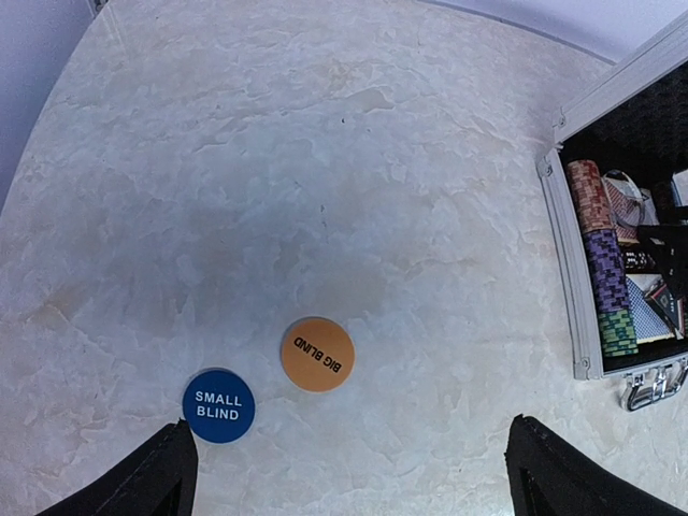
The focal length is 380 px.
How deep is the blue disc at pixel (x=218, y=403) relative to the fingertips, in the gripper's pointing direction in centimetres? A rough figure will do. Reply in plain English. -> It's 10 cm.
Along the approach direction, how far must the gripper still advance to reach the orange disc at pixel (x=318, y=355) in centimetres? A rough figure will do. Reply in plain English. -> 13 cm in the pointing direction.
To get my fingers lined up with the blue disc at pixel (x=218, y=403), which way and how far do I move sideways in centimetres? A rough figure will do. Reply in plain English. -> From here, 8 cm left.
The gripper needs to line up with the orange disc at pixel (x=318, y=355); what side-to-side move does that take in centimetres? A rough figure will do. Reply in plain English. -> Just about 2 cm left.
